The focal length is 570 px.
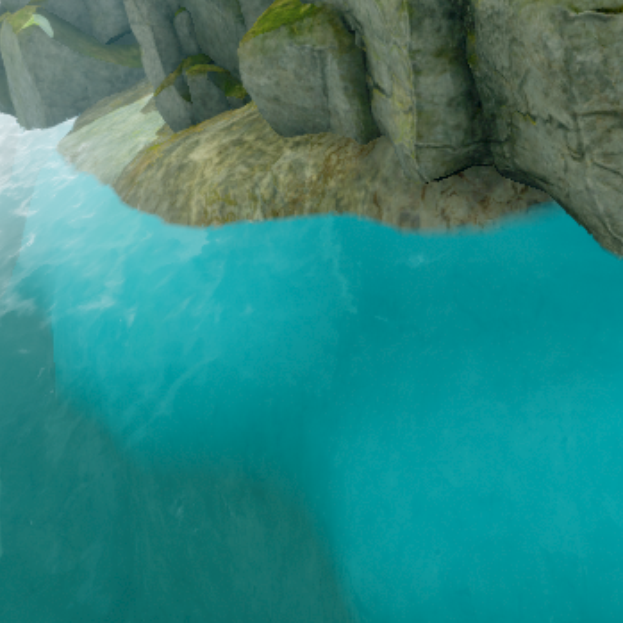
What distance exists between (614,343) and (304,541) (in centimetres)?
767

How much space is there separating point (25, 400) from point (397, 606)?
19.6 meters

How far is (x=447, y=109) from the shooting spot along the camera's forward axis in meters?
8.91

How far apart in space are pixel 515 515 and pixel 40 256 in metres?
21.0

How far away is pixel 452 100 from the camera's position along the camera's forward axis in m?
8.81

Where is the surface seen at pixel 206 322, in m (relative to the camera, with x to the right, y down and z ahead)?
(-2.52, 0.16, 14.26)

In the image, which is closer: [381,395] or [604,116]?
[604,116]

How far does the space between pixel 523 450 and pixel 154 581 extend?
38.2 feet

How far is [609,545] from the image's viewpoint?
24.9 feet

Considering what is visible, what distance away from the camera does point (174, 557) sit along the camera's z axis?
620 inches

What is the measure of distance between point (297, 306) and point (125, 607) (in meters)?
10.3

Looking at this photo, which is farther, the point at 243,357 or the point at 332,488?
the point at 243,357

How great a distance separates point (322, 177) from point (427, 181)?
3446 millimetres

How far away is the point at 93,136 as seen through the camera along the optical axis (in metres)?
25.6

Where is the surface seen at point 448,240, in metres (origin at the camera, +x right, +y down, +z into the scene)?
(2.52, -1.35, 10.19)

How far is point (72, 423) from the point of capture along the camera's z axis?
18.7 meters

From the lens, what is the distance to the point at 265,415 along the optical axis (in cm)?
1341

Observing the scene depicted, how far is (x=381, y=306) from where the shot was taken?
37.5 feet

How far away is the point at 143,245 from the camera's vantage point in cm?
1616

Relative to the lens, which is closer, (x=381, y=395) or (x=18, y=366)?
(x=381, y=395)

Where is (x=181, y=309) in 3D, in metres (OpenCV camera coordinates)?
(-3.24, -0.15, 14.78)

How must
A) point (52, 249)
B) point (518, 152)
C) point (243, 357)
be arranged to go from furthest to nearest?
1. point (52, 249)
2. point (243, 357)
3. point (518, 152)

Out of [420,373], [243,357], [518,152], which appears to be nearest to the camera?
[518,152]
